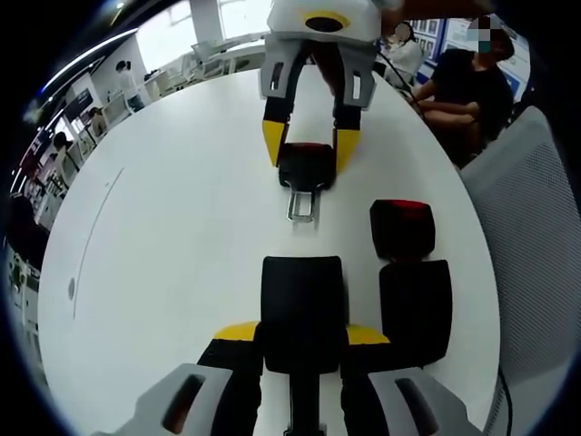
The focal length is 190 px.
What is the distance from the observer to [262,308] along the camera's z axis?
0.108 m

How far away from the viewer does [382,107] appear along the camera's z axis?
10.57 inches

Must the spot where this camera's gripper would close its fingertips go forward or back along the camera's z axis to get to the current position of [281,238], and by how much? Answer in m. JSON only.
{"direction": "forward", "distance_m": 0.044}

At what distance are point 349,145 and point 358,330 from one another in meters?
0.151

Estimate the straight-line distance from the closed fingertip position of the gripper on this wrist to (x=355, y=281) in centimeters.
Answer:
5.1

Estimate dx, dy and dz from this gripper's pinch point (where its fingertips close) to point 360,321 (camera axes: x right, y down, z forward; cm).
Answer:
(4.1, 0.7, 1.1)

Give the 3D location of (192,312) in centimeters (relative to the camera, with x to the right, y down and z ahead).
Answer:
(-8.9, 6.7, 13.1)

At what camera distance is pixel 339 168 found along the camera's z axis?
181 millimetres

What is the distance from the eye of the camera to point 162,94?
88.14 inches

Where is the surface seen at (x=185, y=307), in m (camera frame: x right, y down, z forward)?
(-0.096, 0.064, 0.133)

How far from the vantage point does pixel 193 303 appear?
0.135 meters

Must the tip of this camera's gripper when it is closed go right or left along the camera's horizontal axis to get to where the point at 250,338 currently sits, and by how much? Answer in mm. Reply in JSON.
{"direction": "left", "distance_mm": 28}

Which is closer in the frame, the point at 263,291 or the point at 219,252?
the point at 263,291

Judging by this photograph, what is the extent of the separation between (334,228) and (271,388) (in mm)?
139

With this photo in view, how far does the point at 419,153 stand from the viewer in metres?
0.209

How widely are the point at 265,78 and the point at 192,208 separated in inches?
5.73

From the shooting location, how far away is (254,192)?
18.3 centimetres

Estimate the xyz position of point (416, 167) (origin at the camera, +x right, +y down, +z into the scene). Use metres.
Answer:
(0.142, -0.079, 0.196)

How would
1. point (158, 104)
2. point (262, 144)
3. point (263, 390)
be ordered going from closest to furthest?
point (263, 390)
point (262, 144)
point (158, 104)

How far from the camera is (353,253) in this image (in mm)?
151

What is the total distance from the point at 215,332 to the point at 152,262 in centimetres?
10.0

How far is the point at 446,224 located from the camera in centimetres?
15.9

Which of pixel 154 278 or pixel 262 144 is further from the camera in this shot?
pixel 262 144

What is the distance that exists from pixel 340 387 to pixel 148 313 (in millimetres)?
178

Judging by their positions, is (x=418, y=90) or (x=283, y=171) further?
(x=418, y=90)

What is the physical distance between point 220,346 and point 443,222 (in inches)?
8.46

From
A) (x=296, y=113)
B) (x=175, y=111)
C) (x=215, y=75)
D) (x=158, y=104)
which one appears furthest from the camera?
(x=215, y=75)
